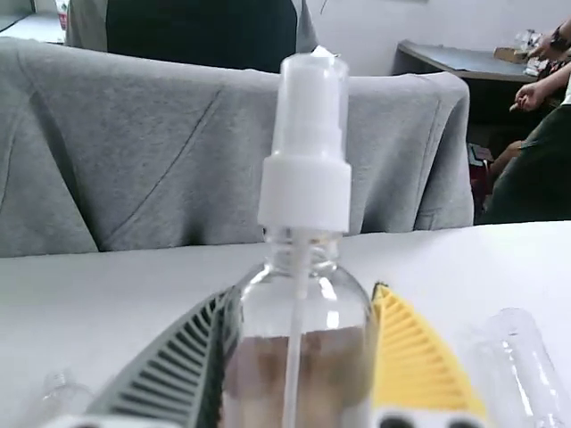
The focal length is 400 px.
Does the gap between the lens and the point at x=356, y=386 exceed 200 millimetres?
No.

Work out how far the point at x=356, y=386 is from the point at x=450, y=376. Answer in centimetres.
~2.2 centimetres

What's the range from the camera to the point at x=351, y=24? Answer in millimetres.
Approximately 2254 millimetres.

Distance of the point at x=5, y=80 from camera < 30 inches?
Yes.

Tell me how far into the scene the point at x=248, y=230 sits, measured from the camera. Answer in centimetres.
It's 46.3 centimetres away.

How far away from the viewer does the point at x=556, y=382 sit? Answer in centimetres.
Maybe 33.4 centimetres.

